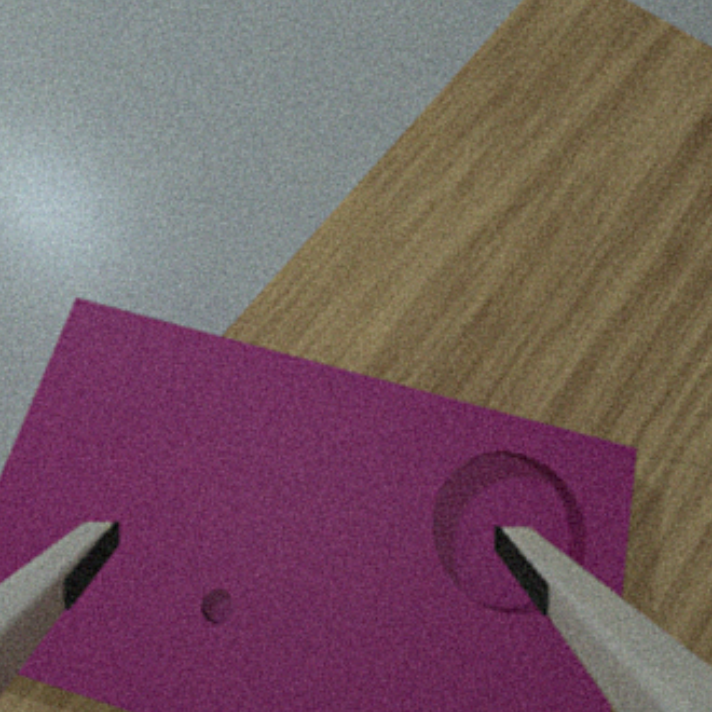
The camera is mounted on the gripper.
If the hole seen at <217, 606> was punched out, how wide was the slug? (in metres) 0.01m
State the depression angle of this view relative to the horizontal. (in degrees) 75°
